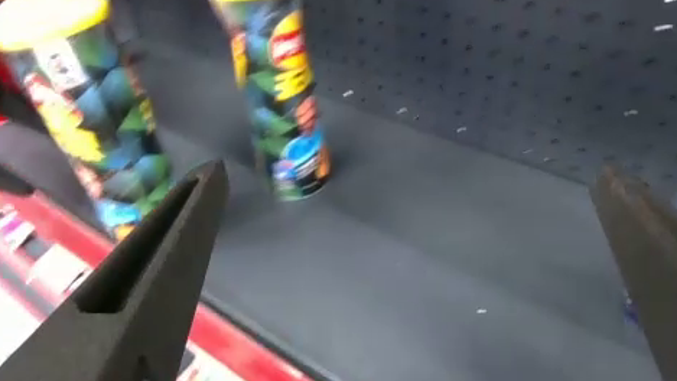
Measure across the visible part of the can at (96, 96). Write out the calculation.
True size ~ 6.5 cm
Edge pixels: (47, 129), (132, 74)
Size in pixels = sqrt((132 - 47)**2 + (129 - 74)**2) = 101 px
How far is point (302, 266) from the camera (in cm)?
39.2
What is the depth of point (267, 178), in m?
0.44
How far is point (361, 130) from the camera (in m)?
0.53
